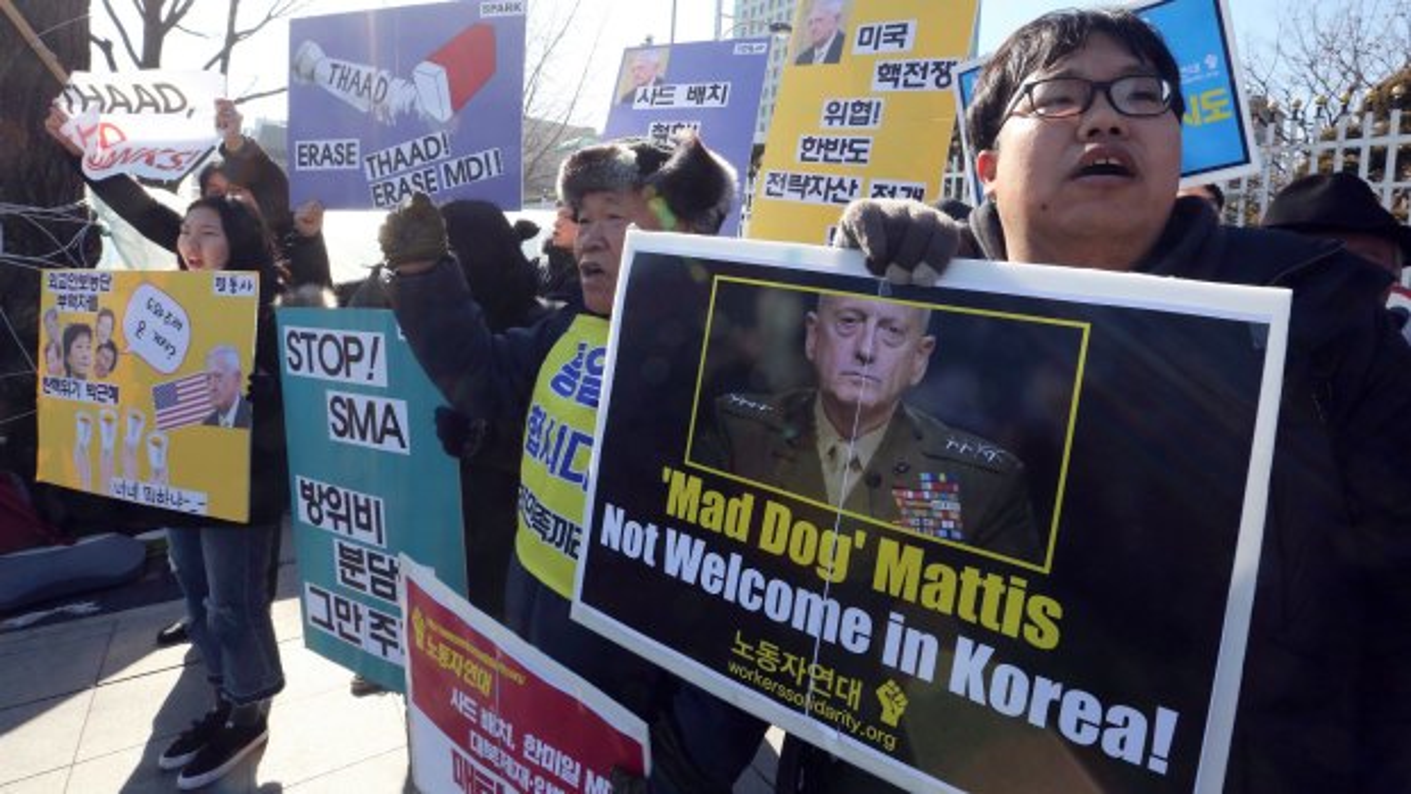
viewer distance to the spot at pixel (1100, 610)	79 centimetres
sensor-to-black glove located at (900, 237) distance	88 centimetres
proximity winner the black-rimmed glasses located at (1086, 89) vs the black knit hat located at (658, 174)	The black-rimmed glasses
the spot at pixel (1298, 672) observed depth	84 centimetres
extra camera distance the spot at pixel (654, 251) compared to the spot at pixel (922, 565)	20 centimetres
